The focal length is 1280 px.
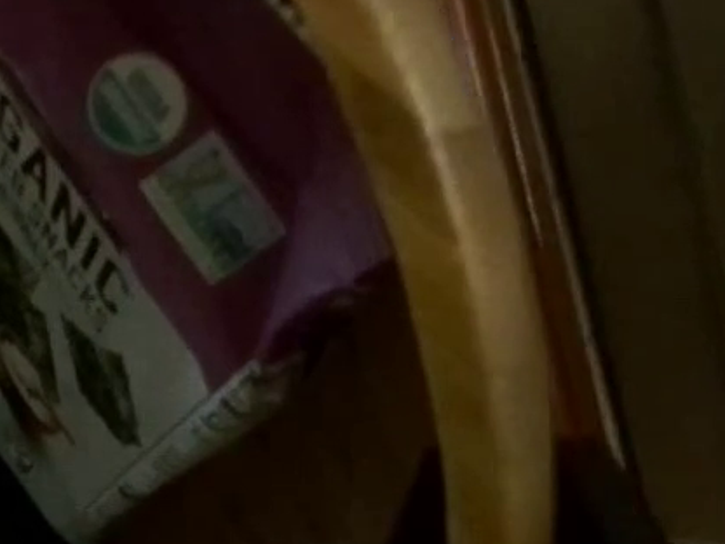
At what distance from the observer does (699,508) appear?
0.694 meters

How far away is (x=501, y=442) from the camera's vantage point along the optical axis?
0.126 m

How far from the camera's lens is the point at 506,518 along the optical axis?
0.128 meters

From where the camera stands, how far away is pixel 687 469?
695 mm

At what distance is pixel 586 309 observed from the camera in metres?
0.708

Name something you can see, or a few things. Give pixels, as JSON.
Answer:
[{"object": "purple seaweed snack bag", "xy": [131, 117]}]

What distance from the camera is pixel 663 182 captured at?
2.237ft

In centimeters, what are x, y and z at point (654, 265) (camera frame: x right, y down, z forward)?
(15.3, -0.2, 68.8)

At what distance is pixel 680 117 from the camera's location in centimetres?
67.5

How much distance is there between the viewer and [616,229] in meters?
0.693
